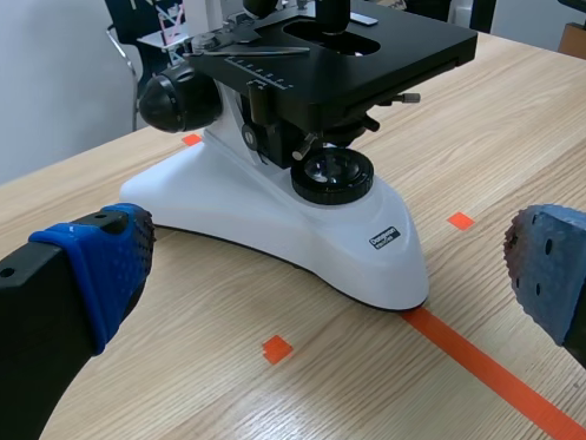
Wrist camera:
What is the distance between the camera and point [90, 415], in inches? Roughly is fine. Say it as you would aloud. Twelve inches
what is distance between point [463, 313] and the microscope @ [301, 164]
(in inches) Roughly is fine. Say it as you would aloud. Seven inches
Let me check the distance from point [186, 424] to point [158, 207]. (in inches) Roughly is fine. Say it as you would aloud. Eight inches
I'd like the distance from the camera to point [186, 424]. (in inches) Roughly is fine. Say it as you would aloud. Twelve inches
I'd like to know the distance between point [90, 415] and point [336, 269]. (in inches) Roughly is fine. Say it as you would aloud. Eight inches
